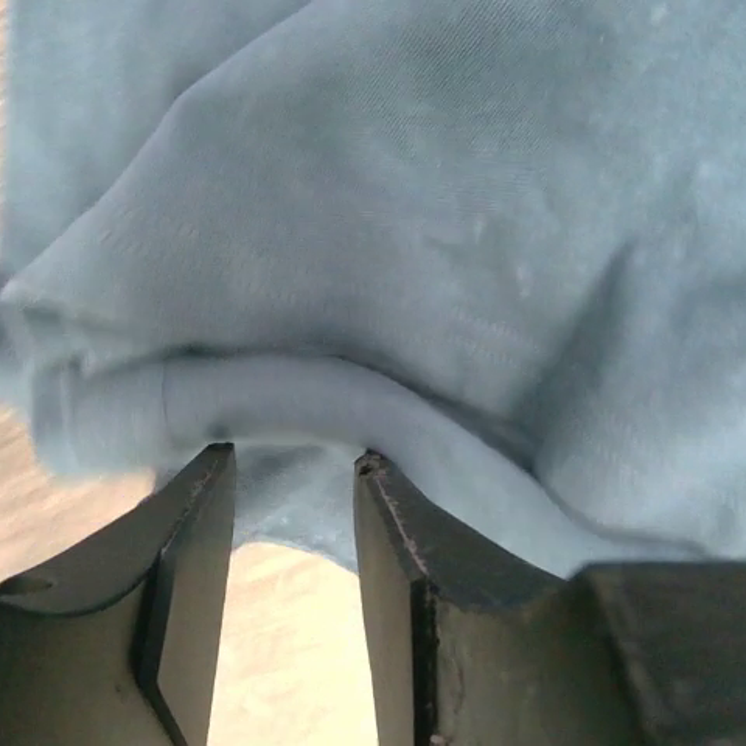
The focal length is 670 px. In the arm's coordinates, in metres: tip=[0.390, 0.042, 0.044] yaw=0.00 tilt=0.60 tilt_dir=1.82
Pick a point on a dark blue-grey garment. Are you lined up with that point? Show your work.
Dark blue-grey garment: at (536, 244)
Spot straight below the gripper: (299, 439)
Offset right in the picture: about 0.050 m
Offset up in the picture: about 0.047 m
Picture right, in the arm's axes = (cos(yaw), sin(yaw)) = (cos(0.00), sin(0.00)) = (1.000, 0.000)
Picture up, in the arm's axes = (-sin(yaw), cos(yaw)) = (0.000, 1.000)
Move = offset right * picture right + offset up * picture up = 0.050 * (1.000, 0.000) + 0.047 * (0.000, 1.000) = (0.050, 0.047) m
Target = tip + move = (0.390, 0.042) + (0.050, 0.047) = (0.440, 0.089) m
Distance to move = sqrt(0.050^2 + 0.047^2) = 0.069 m
Lined up (within 0.02 m)? 0.069 >= 0.02, so no
